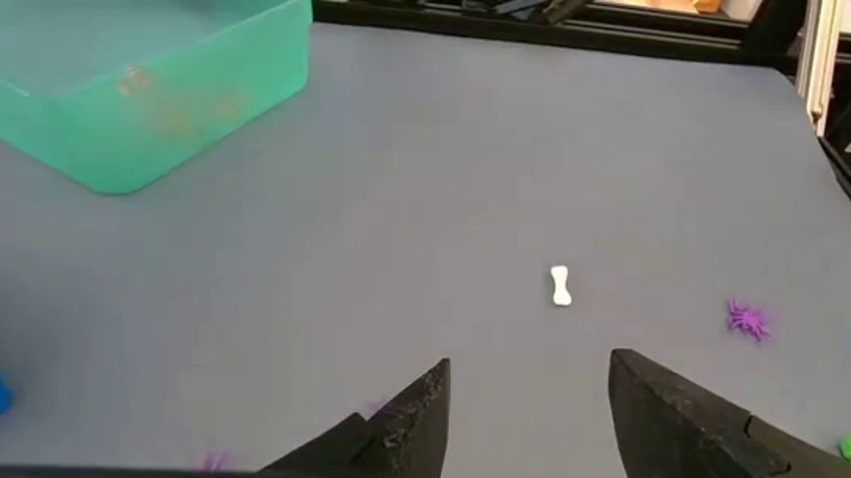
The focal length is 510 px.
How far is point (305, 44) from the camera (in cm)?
34.5
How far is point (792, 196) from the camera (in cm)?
36.8
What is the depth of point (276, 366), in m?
0.230
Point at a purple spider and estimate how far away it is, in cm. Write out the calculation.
Position in the image: (746, 317)
Edges: (727, 314), (767, 327)
Apparent span = sqrt((767 - 727)^2 + (327 - 314)^2) = 42 px
Real span ≈ 2.4 cm
Distance = focal length * real span / apparent span = 510 * 2.4 / 42 = 29.1 cm
